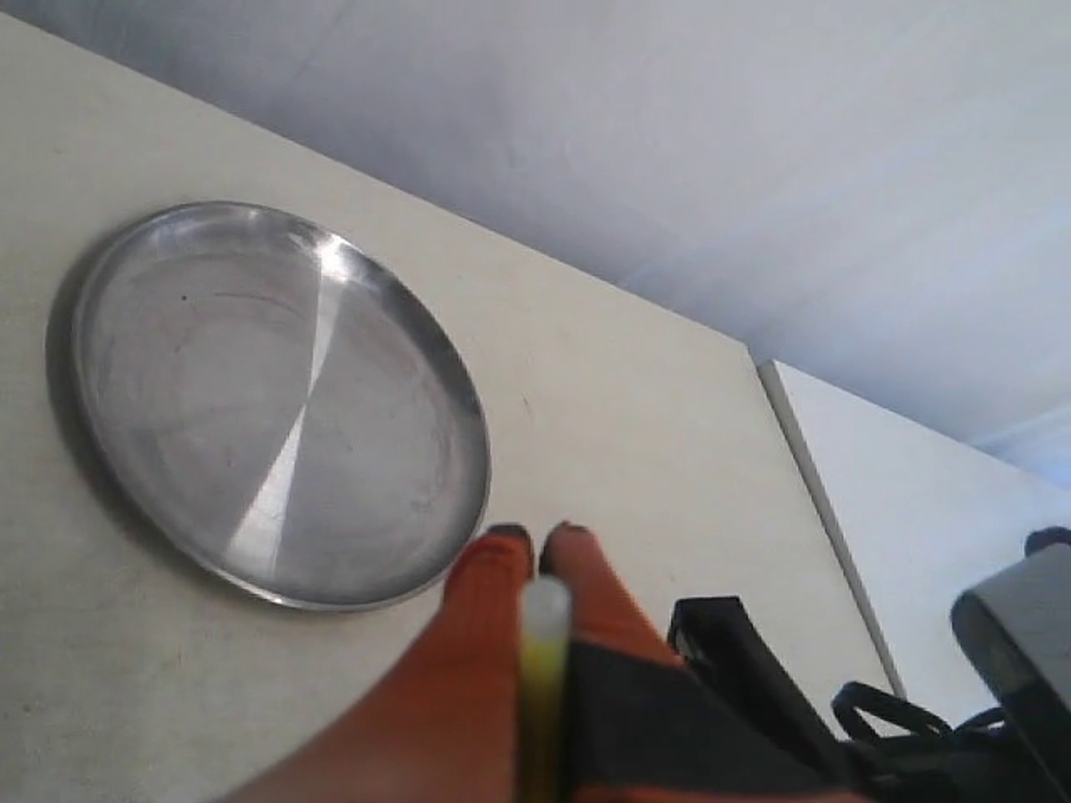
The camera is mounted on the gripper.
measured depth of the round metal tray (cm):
46.0
